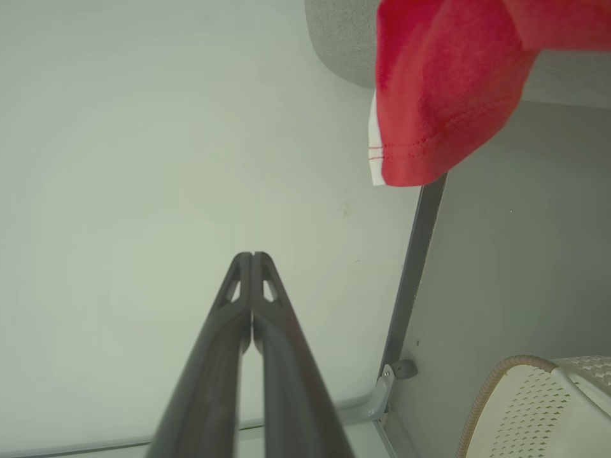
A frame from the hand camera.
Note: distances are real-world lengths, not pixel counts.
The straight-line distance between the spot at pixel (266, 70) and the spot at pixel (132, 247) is 399 mm.
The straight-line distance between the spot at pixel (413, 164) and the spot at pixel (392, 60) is 40 mm.
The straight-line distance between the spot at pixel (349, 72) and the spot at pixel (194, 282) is 478 mm.
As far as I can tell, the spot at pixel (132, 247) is 560 mm from the camera.
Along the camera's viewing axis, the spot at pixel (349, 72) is 413 mm out.
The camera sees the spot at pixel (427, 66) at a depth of 111 mm.
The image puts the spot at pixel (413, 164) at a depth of 130 mm.
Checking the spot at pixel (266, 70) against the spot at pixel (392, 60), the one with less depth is the spot at pixel (392, 60).
